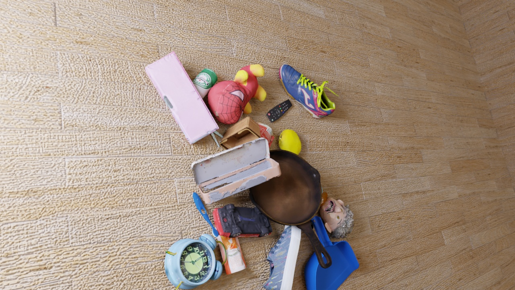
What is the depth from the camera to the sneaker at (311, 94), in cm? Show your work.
Edges: (281, 65), (334, 111)
True size parallel to the image plane ≈ 23.9 cm
Apparent size = √((334 − 281)² + (111 − 65)²) = 70 px
Focal length ≈ 370 px
Distance from the camera = focal length × true size ÷ apparent size = 370 × 23.9 ÷ 70 = 126.3 cm
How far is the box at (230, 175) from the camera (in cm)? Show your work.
Edges: (200, 195), (278, 164)
True size parallel to the image plane ≈ 21.8 cm
Apparent size = √((278 − 200)² + (195 − 164)²) = 84 px
Distance from the camera = focal length × true size ÷ apparent size = 370 × 21.8 ÷ 84 = 96.0 cm
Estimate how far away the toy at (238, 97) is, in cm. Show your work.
Edges: (209, 106), (264, 73)
True size parallel to the image plane ≈ 18.7 cm
Apparent size = √((264 − 209)² + (106 − 73)²) = 64 px
Distance from the camera = focal length × true size ÷ apparent size = 370 × 18.7 ÷ 64 = 108.1 cm
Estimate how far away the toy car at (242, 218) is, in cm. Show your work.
Edges: (213, 221), (268, 219)
True size parallel to the image plane ≈ 14.7 cm
Apparent size = √((268 − 213)² + (221 − 219)²) = 55 px
Distance from the camera = focal length × true size ÷ apparent size = 370 × 14.7 ÷ 55 = 98.9 cm
